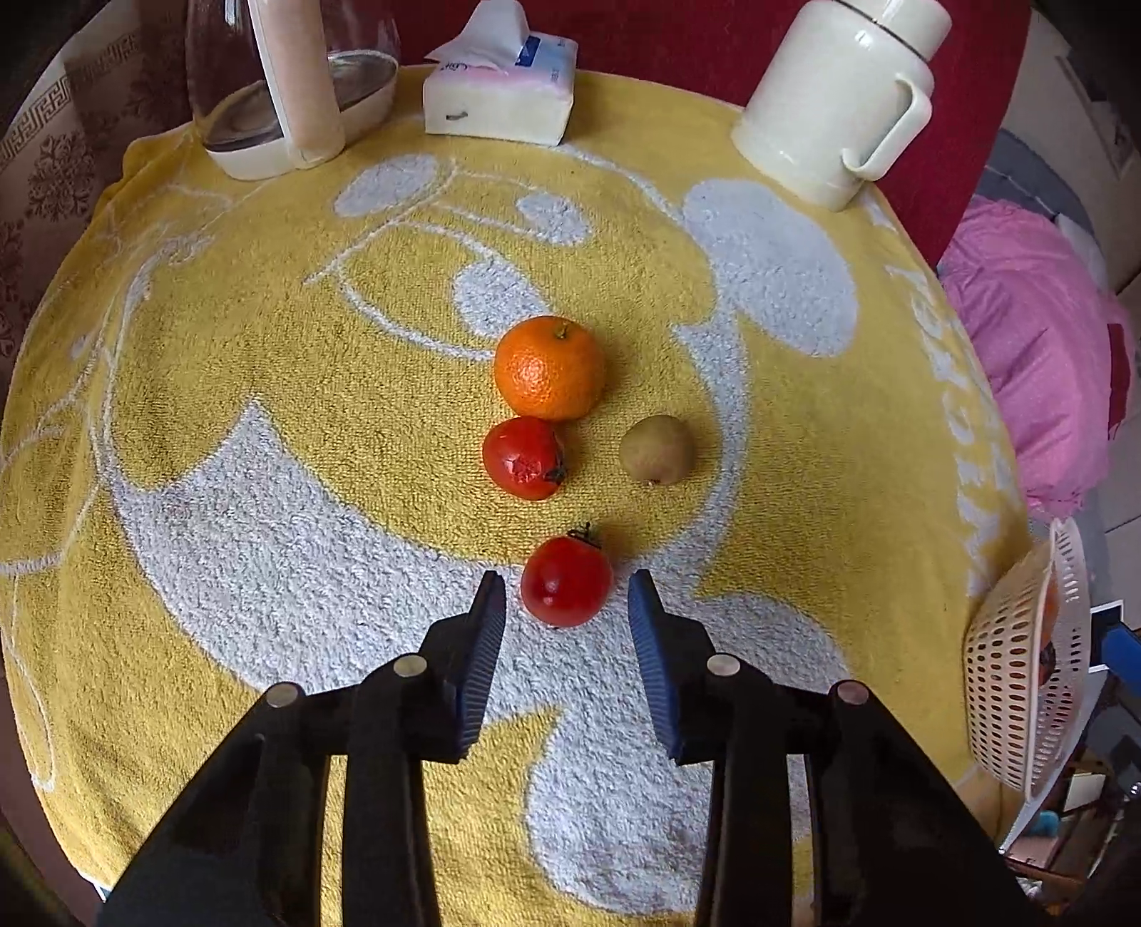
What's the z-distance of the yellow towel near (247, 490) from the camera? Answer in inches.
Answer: About 5 in.
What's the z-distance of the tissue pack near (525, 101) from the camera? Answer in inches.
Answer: About 8 in.
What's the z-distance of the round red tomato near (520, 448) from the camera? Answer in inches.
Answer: About 6 in.
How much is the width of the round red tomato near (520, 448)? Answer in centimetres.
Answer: About 3 cm.
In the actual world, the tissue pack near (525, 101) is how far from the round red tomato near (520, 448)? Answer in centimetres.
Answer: About 22 cm.
